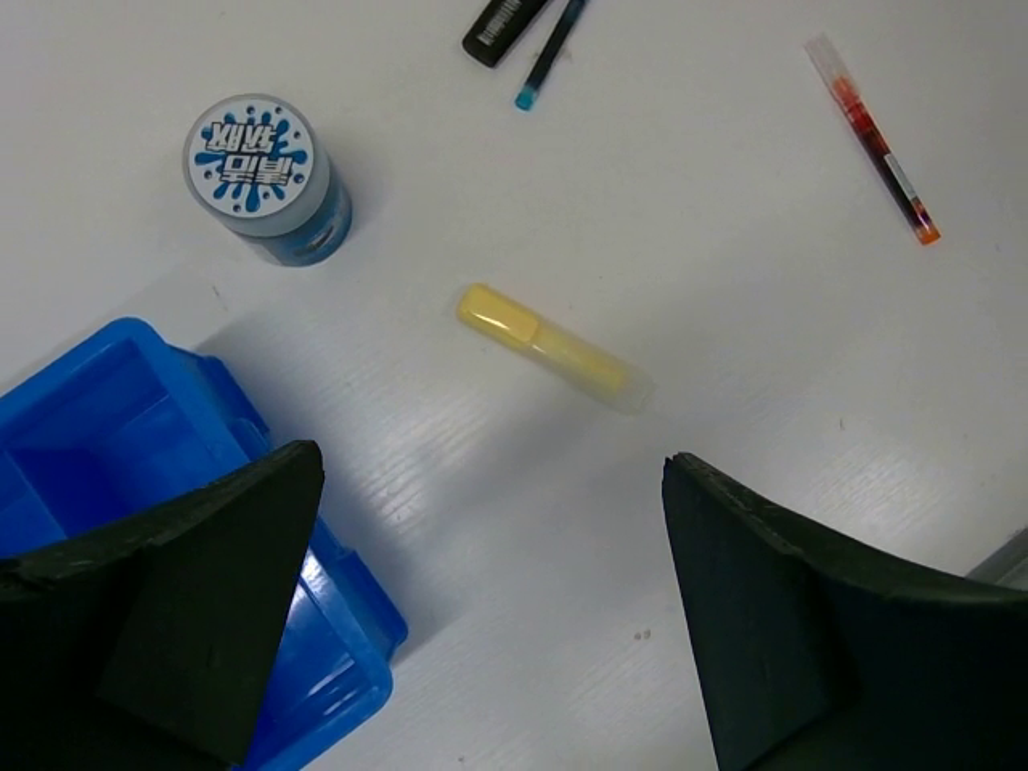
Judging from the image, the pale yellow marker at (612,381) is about 12 cm long.
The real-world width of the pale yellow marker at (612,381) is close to 2 cm.
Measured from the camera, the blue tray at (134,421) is 34 cm away.
